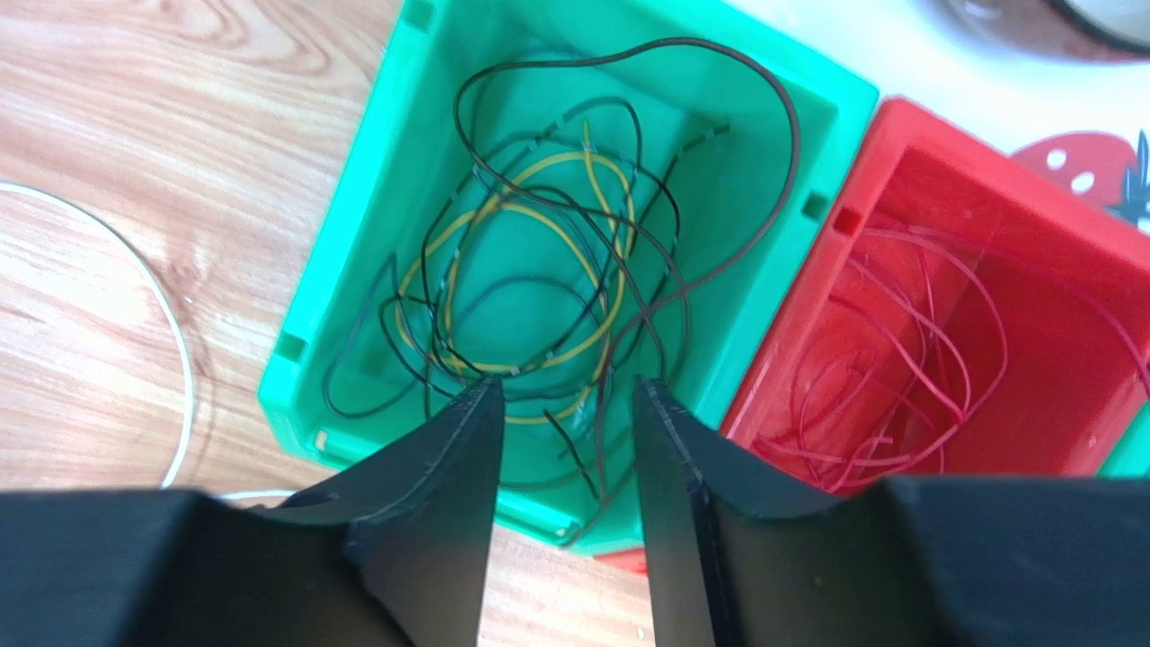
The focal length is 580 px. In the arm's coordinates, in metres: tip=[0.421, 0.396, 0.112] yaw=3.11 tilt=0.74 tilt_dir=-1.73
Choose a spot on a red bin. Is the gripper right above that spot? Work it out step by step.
Red bin: pixel (811, 390)
Going straight down, the gripper lands at: (545, 333)
Gap right in the image ≈ 0.114 m
Gap up in the image ≈ -0.028 m
Image right, in the arm's axes = (cos(yaw), sin(yaw)) = (cos(3.11), sin(3.11)) = (-1.000, 0.032)
Image up, in the arm's axes = (-sin(yaw), cos(yaw)) = (-0.032, -1.000)
Move = gap right × image right + gap up × image up = 0.114 × (-1.000, 0.032) + (-0.028) × (-0.032, -1.000) = (-0.113, 0.032) m
Goal = tip + move = (0.421, 0.396) + (-0.113, 0.032) = (0.308, 0.428) m
Distance to move = √((-0.113)² + 0.032²) = 0.117 m
Lined up (within 0.02 m)? 0.117 ≥ 0.02, so no
